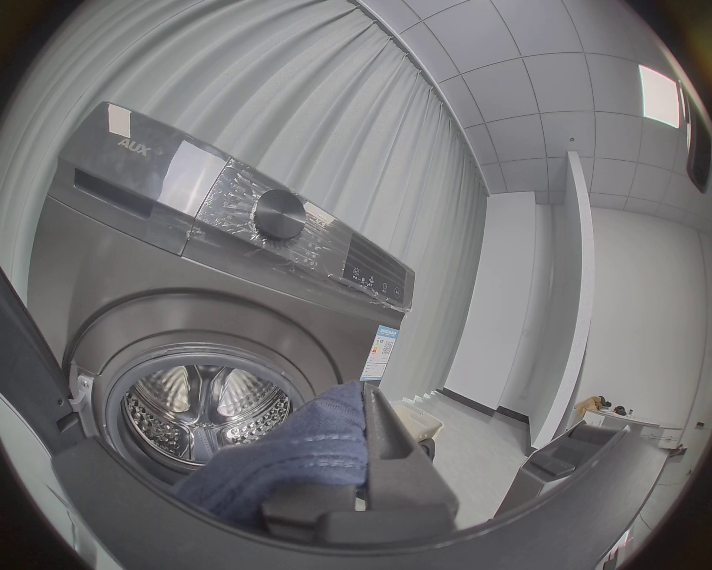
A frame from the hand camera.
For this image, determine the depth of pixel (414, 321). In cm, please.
141.8cm
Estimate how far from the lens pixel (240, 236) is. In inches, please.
7.1in
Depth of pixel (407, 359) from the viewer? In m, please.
1.453m
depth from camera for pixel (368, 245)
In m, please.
0.309m
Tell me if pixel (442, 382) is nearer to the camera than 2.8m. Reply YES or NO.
YES
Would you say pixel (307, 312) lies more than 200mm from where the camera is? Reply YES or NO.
YES
